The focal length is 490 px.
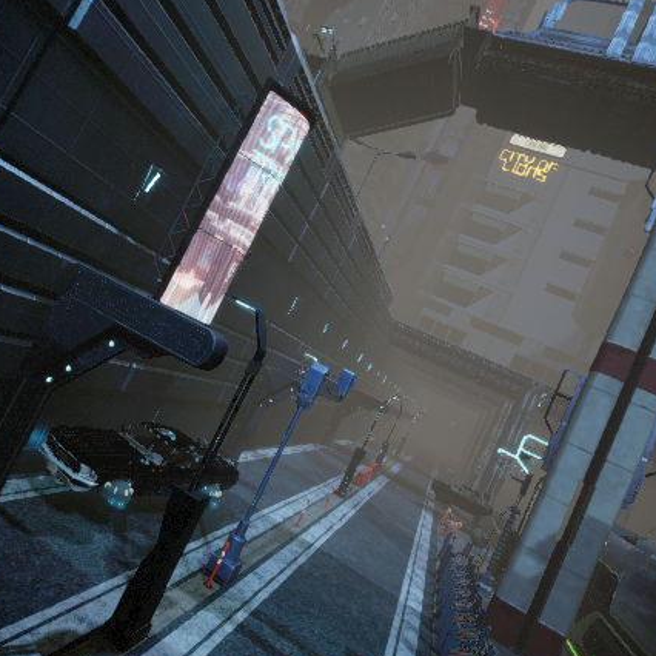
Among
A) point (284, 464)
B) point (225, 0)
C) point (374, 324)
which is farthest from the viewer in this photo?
point (374, 324)

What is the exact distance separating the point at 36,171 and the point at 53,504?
701 centimetres

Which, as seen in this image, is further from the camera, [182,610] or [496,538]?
[496,538]

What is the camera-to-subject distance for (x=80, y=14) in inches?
299

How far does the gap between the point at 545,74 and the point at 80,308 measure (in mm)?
20755

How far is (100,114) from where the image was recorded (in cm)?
893

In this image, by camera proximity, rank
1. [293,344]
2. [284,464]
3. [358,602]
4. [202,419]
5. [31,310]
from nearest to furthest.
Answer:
1. [31,310]
2. [358,602]
3. [202,419]
4. [293,344]
5. [284,464]

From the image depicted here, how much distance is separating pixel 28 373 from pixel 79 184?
12.5ft

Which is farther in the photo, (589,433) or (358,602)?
(589,433)

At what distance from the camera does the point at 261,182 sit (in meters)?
14.7

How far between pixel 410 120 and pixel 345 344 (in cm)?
1428

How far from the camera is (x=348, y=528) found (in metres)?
19.9

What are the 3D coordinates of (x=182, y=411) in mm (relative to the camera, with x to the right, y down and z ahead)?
(-5035, 2845, 16741)

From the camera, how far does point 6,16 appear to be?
680 cm

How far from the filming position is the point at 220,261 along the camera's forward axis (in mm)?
14925

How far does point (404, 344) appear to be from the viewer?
45.4m

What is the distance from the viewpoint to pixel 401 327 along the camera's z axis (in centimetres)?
4531

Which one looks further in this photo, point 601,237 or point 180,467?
point 601,237

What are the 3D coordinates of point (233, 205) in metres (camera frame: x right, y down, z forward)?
(-2.78, -3.57, 14.00)

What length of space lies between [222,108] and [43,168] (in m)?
4.85

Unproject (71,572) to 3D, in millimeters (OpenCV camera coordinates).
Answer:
(-4600, 4338, 8723)

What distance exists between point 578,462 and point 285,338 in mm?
12043

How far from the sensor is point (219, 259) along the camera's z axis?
1480 cm
